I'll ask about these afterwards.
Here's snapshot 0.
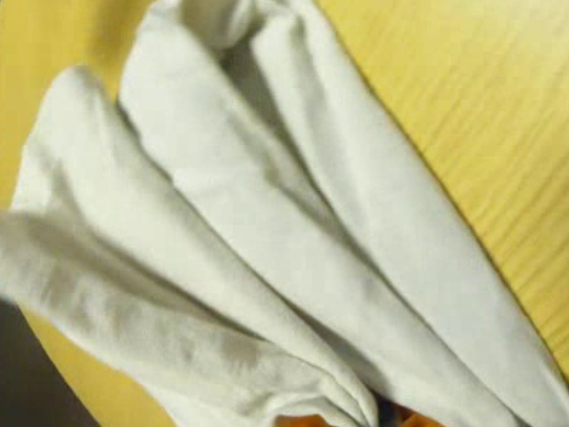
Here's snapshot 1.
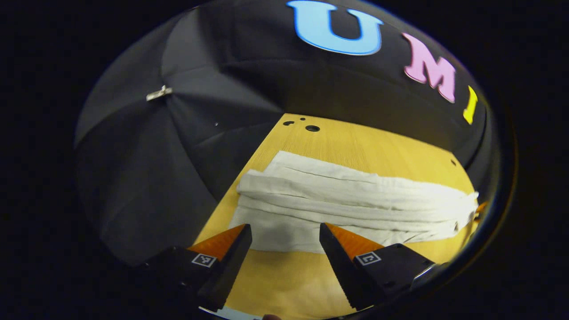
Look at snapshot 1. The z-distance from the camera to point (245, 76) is 43.9 centimeters.
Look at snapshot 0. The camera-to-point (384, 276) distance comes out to 12.8 centimeters.
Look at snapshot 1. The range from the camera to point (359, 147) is 38.9 centimeters.
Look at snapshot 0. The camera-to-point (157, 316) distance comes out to 13.8 centimeters.
